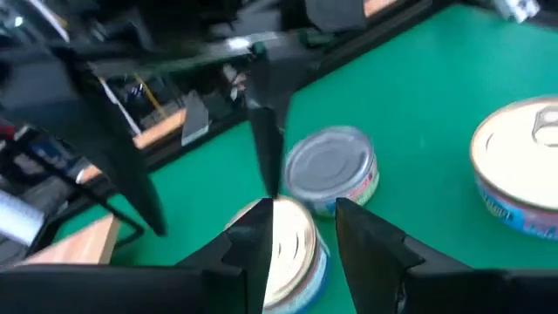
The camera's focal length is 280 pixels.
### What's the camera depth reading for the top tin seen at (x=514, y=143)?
17.3 cm.

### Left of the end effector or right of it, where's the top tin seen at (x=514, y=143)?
Right.

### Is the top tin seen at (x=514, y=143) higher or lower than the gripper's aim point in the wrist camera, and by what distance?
0.6 cm up.

